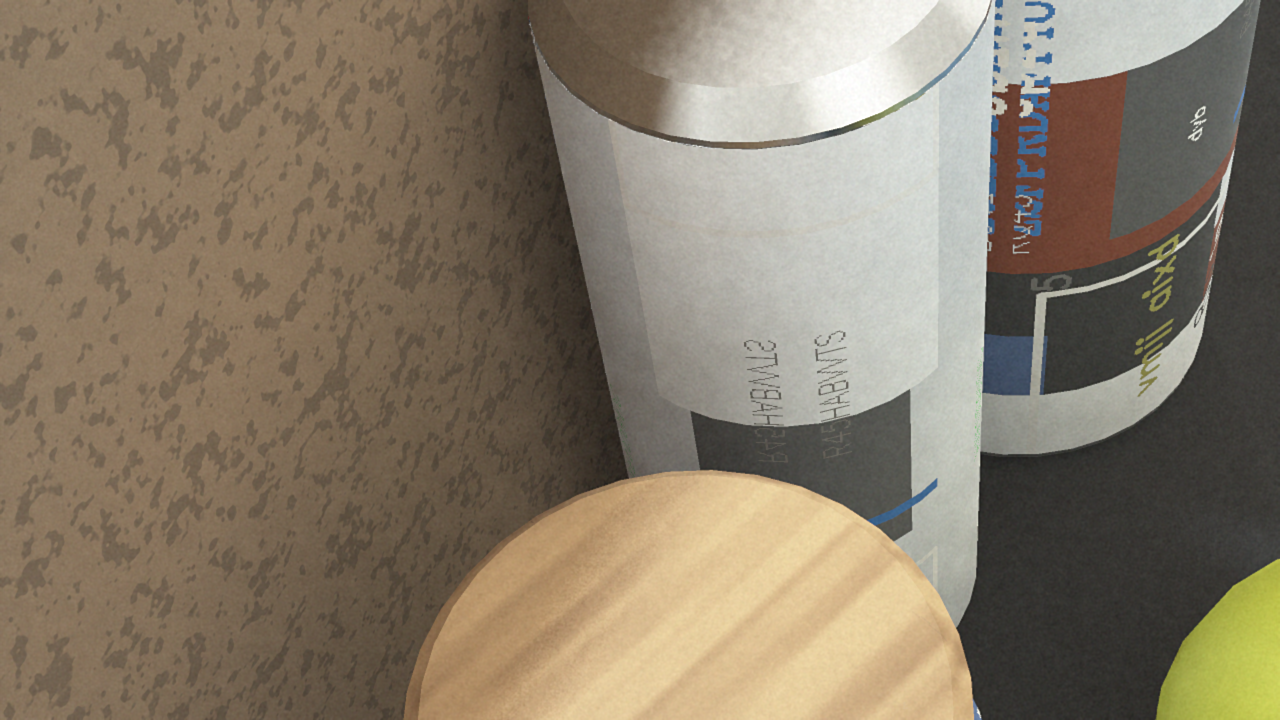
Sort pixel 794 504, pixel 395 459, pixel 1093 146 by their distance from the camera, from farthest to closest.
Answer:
pixel 1093 146, pixel 395 459, pixel 794 504

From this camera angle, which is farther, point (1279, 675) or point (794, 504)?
point (1279, 675)

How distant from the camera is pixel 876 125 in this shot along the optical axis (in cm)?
20.7

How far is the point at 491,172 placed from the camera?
246 millimetres

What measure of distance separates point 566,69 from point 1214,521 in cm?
15.8

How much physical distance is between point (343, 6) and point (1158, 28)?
111mm

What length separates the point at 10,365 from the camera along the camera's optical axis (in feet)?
0.569

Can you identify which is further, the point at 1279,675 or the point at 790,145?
the point at 1279,675

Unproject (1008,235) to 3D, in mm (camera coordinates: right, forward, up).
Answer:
(53, 284, 18)

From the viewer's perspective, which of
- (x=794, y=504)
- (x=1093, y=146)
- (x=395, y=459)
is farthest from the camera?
(x=1093, y=146)

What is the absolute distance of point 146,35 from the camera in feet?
0.580

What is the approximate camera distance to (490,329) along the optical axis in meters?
0.259

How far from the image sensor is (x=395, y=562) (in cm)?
25.4

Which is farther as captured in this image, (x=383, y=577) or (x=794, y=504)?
(x=383, y=577)

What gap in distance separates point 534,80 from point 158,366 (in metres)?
0.074

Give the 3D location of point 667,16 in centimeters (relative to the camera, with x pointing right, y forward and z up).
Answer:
(0.3, 21.3, 3.7)

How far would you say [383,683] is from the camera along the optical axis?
0.262m

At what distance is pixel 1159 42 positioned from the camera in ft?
0.842

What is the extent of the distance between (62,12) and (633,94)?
0.212 feet

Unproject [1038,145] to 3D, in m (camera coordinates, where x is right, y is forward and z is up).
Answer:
(0.055, 0.268, 0.029)

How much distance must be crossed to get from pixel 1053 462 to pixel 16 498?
198mm

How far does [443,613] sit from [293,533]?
0.105 feet

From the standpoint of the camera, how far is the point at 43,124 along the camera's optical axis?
168 mm
